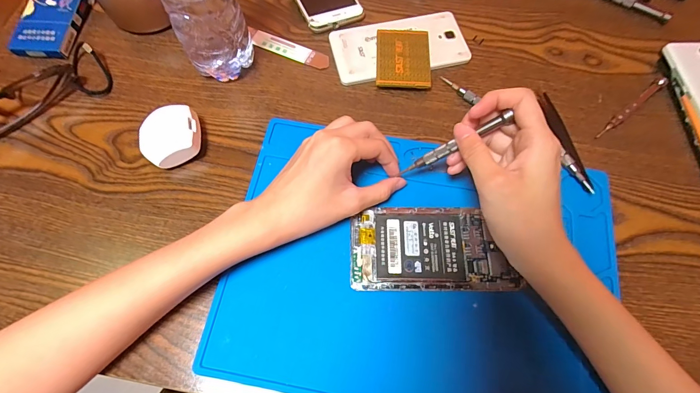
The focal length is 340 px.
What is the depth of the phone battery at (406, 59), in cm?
36.1
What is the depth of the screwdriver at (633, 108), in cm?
34.4
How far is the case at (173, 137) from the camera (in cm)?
31.7
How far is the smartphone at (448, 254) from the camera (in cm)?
28.8
